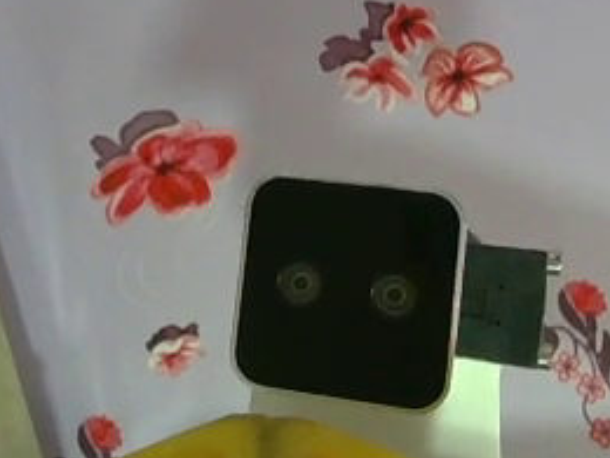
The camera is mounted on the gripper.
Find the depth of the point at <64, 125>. 73.0 centimetres
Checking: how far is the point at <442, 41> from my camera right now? 71.5 centimetres
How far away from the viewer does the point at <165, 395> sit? 71.0 centimetres
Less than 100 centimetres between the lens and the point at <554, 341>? yes
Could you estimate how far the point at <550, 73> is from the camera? 70.8 centimetres
